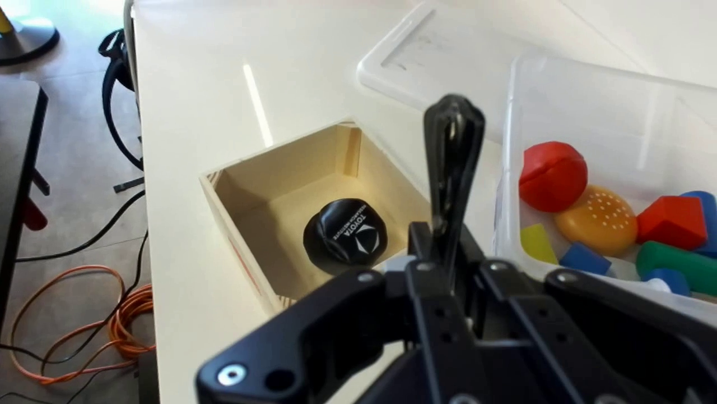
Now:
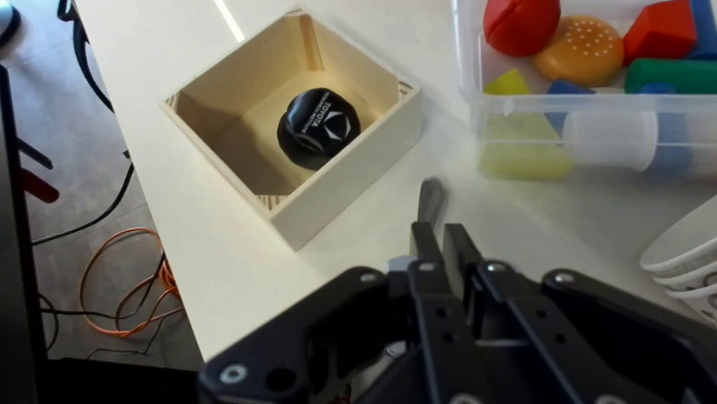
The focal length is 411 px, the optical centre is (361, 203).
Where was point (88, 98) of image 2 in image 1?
[97, 127]
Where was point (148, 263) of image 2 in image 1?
[101, 306]
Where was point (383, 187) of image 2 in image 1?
hidden
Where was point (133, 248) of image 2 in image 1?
[89, 287]
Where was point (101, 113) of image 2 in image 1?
[105, 143]
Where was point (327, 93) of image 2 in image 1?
[364, 206]
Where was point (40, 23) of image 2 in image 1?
[76, 50]
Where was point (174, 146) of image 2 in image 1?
[194, 215]
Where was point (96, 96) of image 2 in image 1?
[106, 129]
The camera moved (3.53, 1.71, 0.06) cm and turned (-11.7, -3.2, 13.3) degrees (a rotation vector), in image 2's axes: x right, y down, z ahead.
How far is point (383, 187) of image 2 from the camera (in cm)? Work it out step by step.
Same point in image 1: hidden, so can't triangulate
Depth by eye ≈ 31.1 cm
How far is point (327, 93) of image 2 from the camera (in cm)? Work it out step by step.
Same point in image 1: (364, 206)
Lens distortion: small
Without the rotation = (364, 206) rotated by (11.7, 3.2, -13.3) degrees = (378, 118)
Shift in x = 378 - 327 = 51 px
Pixels from centre = 378 - 361 = 17 px
Depth = (focal length × move right - pixels from centre × move ahead) / shift = (411 × 3.53 - 17 × 0.06) / 51 = (1450.83 - 1.02) / 51 = 1449.81 / 51 = 28.4 cm
